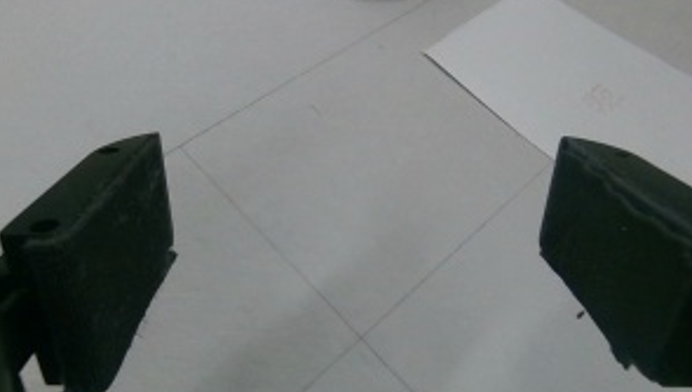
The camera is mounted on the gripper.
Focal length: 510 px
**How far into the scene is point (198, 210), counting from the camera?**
0.161 meters.

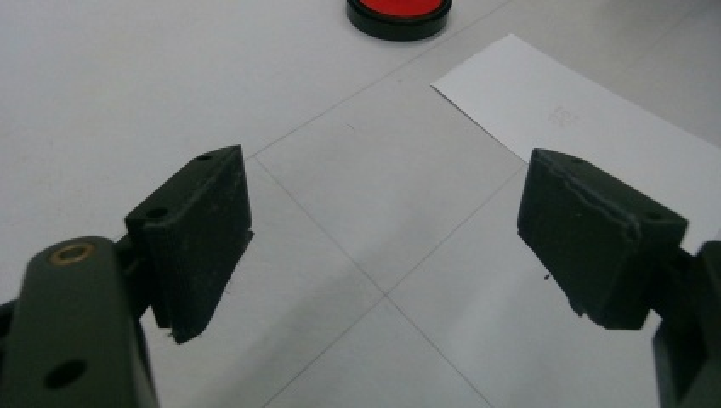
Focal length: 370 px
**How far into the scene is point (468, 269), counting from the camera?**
0.149 meters.

